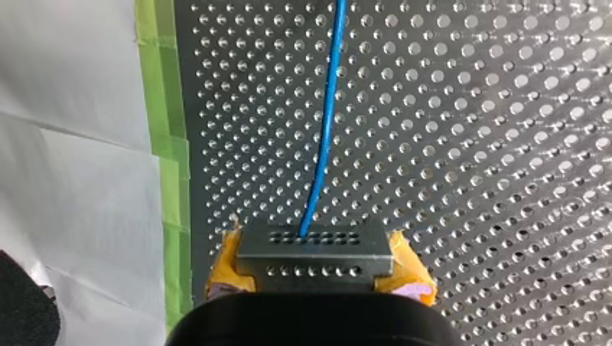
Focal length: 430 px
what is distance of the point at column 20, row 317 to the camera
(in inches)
26.9 inches.

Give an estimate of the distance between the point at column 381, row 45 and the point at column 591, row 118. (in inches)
6.4 inches.

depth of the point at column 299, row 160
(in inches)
16.5 inches.

